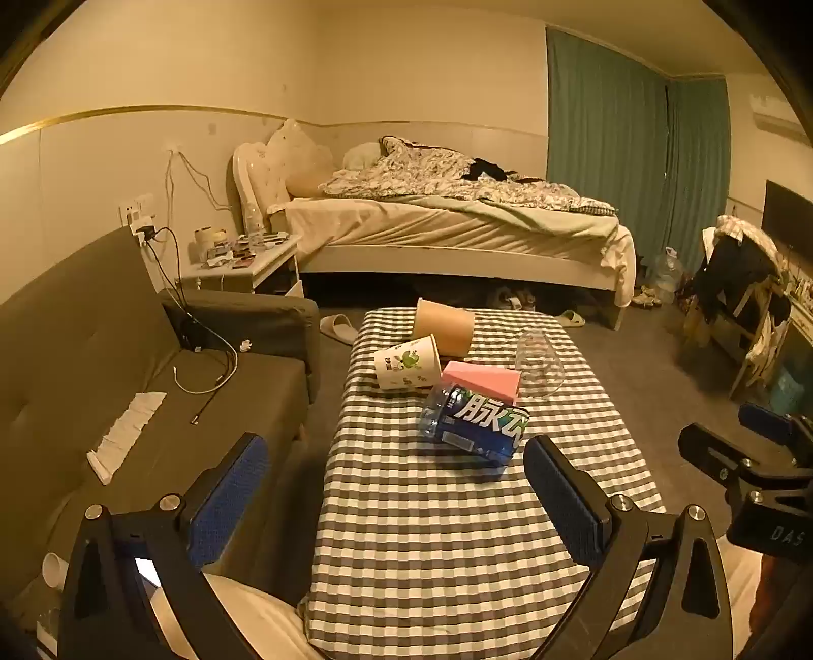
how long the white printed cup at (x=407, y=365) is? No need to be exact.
3 inches

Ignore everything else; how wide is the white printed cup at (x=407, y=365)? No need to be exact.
2 inches

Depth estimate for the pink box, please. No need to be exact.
14 inches

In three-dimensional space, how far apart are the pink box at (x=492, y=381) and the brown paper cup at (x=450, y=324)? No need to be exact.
5 inches

